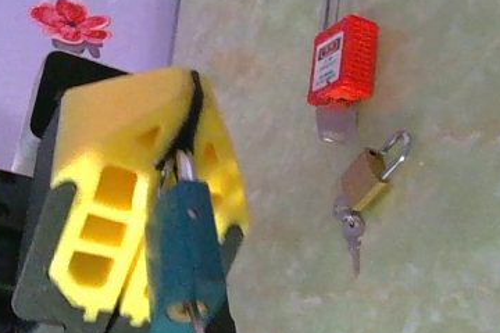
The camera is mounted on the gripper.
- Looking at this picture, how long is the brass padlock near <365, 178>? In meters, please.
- I'd put the brass padlock near <365, 178> at 0.05 metres.
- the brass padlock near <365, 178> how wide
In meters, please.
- Approximately 0.02 metres.
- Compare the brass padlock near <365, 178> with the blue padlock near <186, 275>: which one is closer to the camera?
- The blue padlock sits closer.
